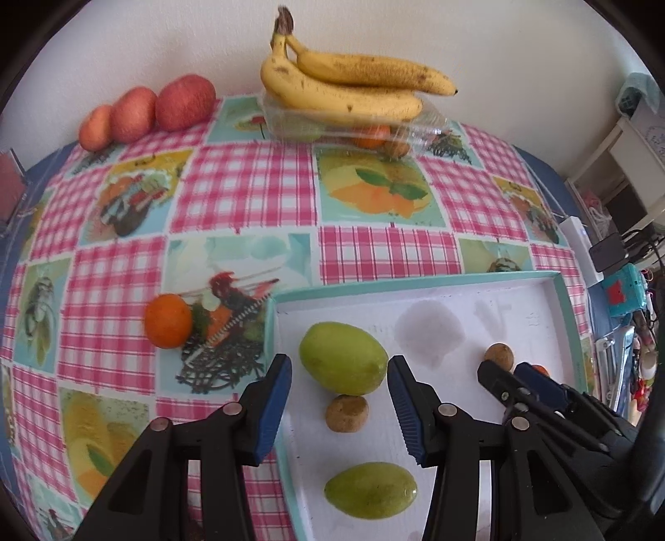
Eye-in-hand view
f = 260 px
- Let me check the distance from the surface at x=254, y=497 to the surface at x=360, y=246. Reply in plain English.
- Roughly 0.198 meters.
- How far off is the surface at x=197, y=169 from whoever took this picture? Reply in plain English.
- About 0.200 meters from the camera.
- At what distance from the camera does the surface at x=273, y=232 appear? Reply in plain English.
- Depth: 0.186 meters.
